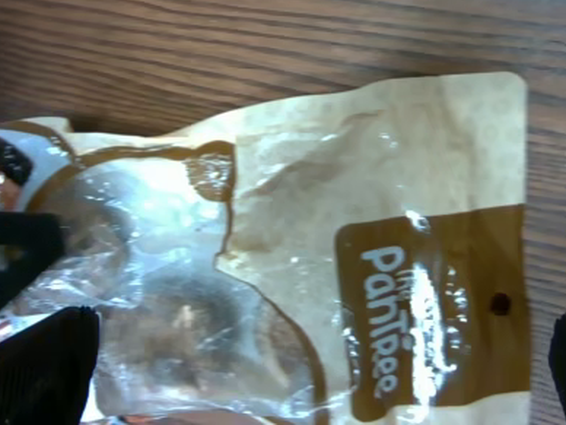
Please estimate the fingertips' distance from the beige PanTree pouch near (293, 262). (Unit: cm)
6.6 centimeters
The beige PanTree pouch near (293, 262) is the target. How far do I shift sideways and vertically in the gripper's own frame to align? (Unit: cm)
1.1 centimeters to the left, 2.6 centimeters down
